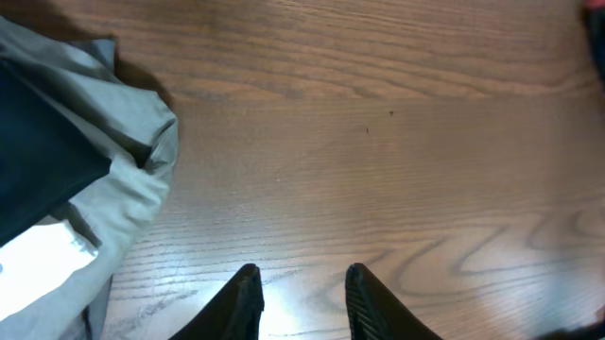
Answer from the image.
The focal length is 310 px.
- lateral offset of the dark fabric at [53, 163] from the gripper fingers? Round it.
- My estimate is 14 centimeters to the left.
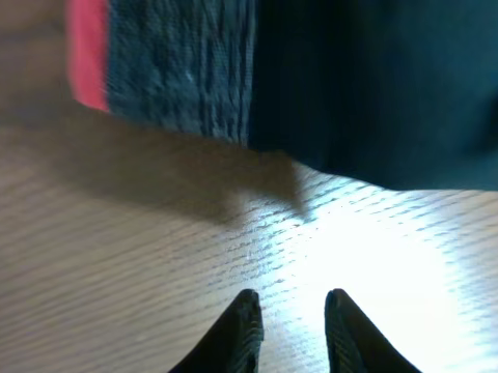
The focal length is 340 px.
- lateral offset of the dark fabric at [182, 41] from the gripper fingers? Round it.
- My estimate is 3 centimeters to the left.
